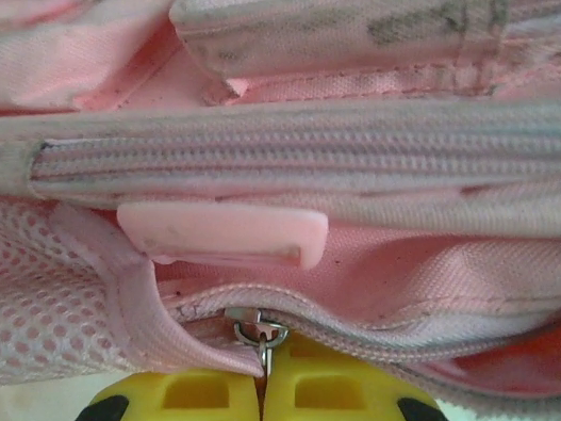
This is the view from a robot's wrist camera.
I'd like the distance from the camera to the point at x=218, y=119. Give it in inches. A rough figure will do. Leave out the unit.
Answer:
3
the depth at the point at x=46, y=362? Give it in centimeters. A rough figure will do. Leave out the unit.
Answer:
7
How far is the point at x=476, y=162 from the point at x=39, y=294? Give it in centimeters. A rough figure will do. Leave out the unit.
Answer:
8
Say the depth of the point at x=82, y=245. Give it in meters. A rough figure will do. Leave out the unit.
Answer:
0.07
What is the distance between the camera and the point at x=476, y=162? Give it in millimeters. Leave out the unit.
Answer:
64
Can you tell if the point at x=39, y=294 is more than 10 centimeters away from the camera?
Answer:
nope
